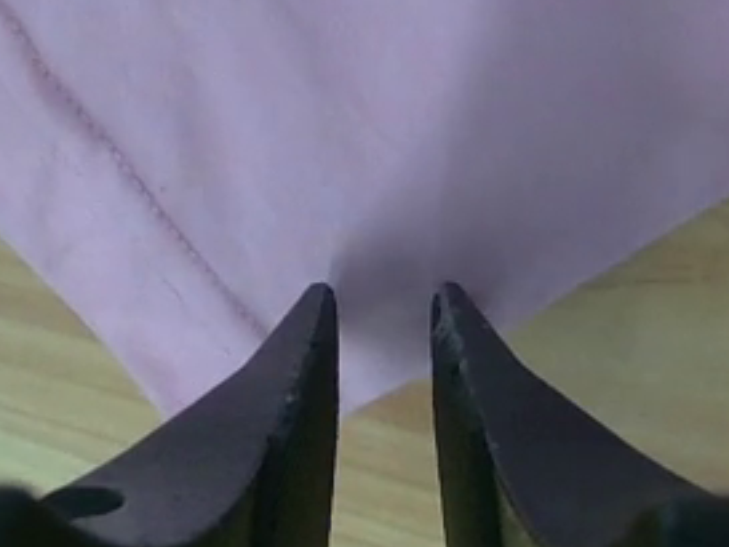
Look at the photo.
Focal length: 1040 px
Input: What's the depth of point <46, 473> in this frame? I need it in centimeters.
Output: About 18.7 cm from the camera.
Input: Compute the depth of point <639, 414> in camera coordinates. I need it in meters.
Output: That's 0.154 m.
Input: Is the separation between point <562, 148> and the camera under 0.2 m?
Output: yes
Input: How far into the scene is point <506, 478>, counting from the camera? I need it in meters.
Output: 0.084 m.
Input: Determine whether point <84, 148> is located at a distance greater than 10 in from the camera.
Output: no
